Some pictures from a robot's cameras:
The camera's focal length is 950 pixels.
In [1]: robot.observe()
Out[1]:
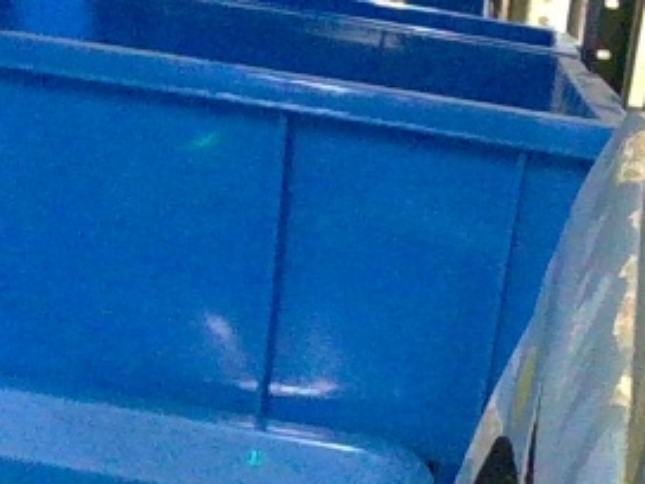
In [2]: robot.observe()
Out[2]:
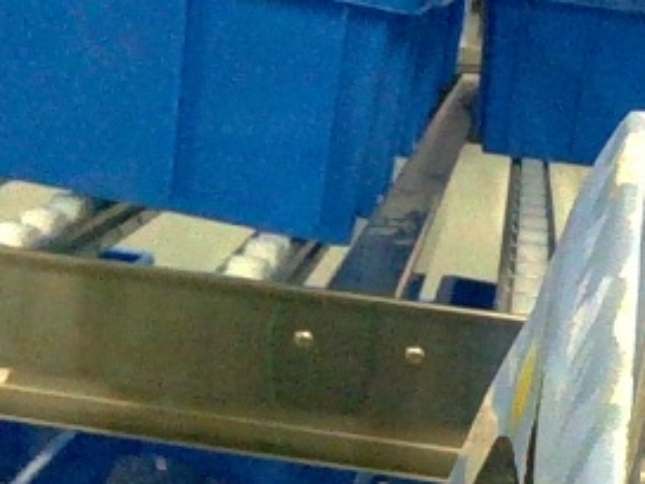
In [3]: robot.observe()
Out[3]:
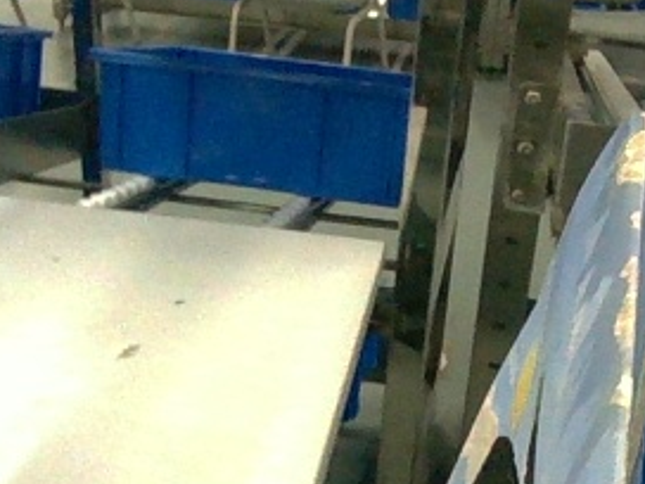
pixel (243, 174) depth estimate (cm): 137.4
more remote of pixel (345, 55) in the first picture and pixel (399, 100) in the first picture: pixel (345, 55) in the first picture
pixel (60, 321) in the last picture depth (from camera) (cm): 79.3
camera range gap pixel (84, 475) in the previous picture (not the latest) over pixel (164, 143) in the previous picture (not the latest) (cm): 47.3
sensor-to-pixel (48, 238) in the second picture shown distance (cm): 64.4
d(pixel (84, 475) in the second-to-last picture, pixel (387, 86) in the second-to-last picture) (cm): 68.9
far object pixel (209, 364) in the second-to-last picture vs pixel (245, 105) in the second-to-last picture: pixel (245, 105) in the second-to-last picture
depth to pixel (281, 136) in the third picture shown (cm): 134.5
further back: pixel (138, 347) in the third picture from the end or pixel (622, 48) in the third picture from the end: pixel (622, 48) in the third picture from the end
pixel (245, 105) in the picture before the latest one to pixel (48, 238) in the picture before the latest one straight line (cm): 15.5
